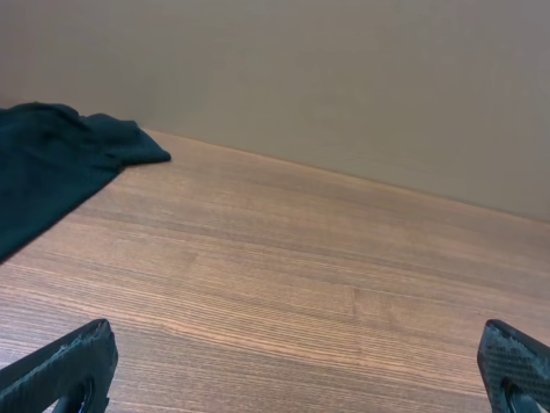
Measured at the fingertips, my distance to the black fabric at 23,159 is 43.8cm.
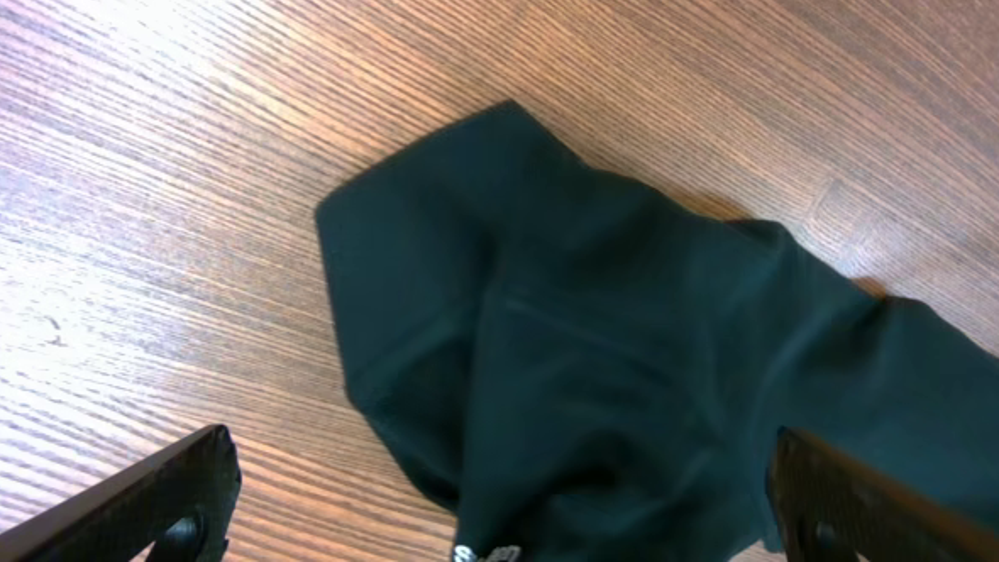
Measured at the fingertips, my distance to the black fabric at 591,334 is 15.4cm.
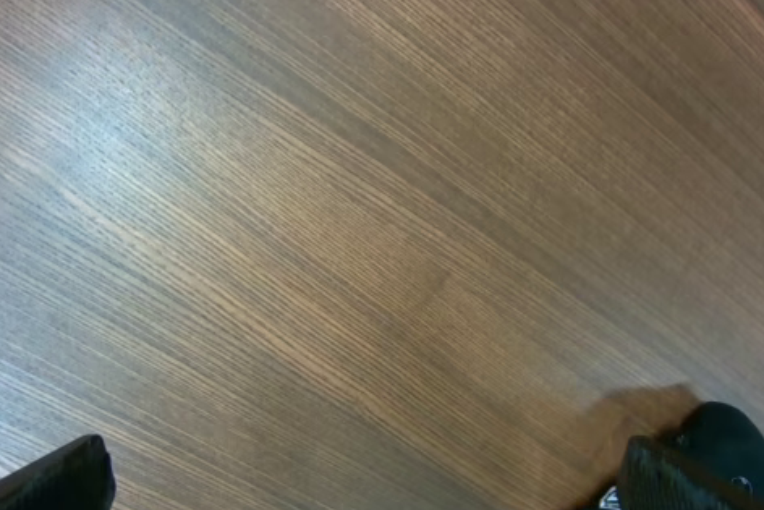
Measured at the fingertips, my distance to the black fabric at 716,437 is 35.3cm.
